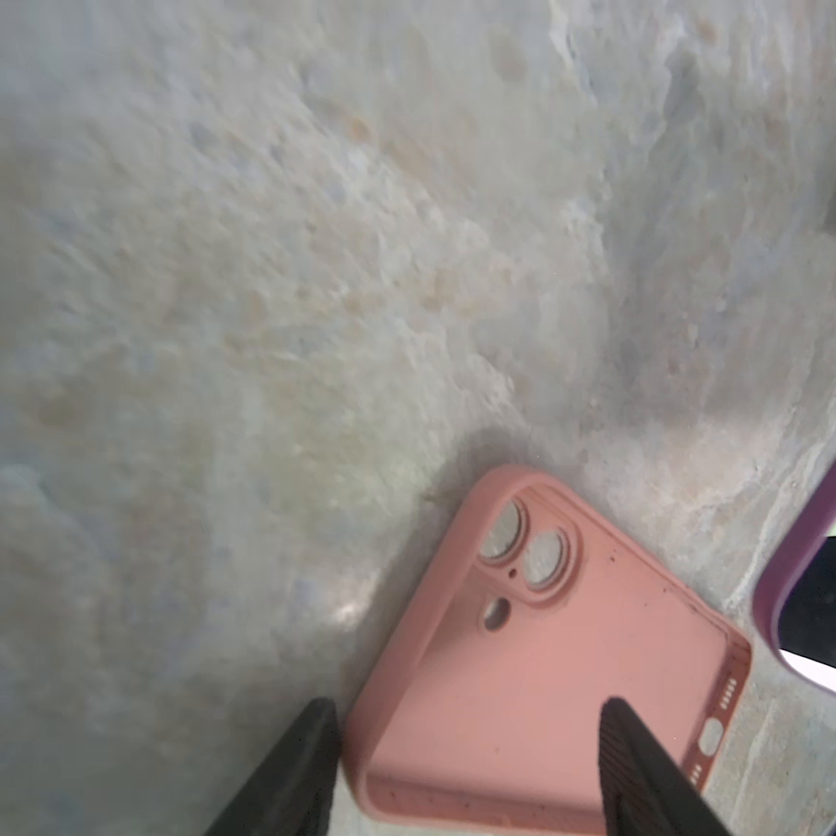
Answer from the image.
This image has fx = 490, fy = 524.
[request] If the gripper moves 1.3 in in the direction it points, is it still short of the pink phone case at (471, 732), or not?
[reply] no
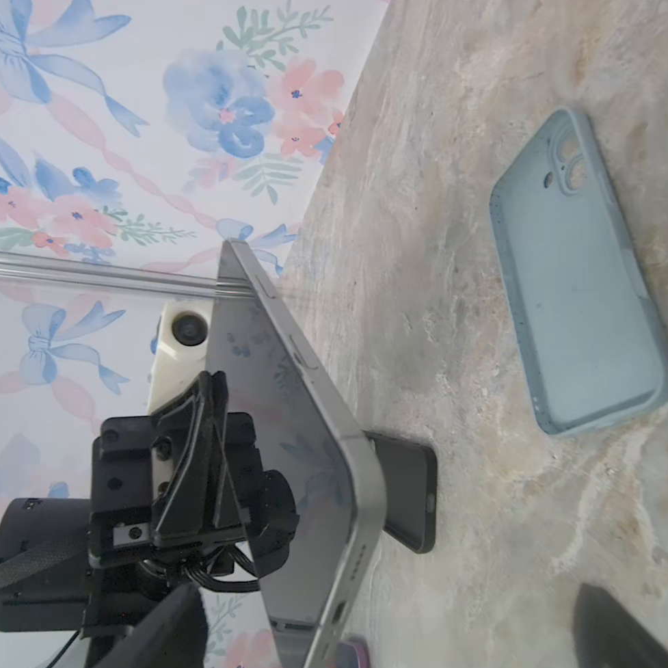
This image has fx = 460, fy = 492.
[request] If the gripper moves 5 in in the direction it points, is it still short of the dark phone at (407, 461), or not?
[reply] yes
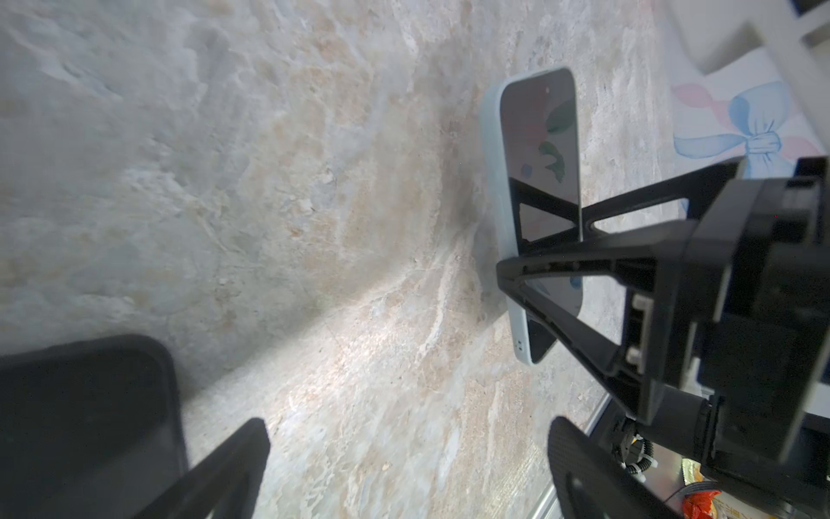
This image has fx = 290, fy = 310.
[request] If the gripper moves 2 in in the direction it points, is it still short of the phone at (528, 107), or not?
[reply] yes
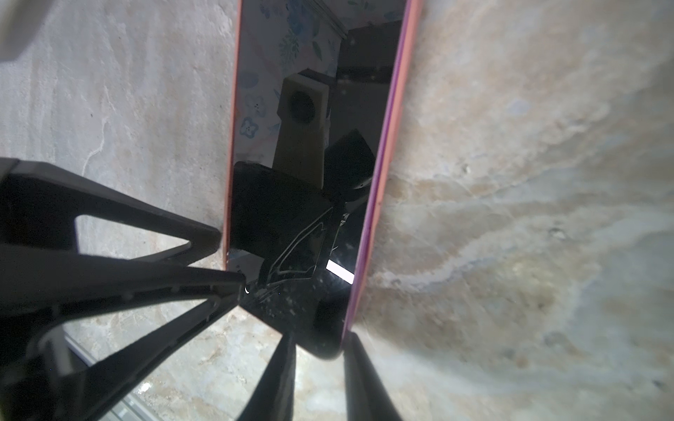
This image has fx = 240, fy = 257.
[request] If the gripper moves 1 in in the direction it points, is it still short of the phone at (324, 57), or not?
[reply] yes
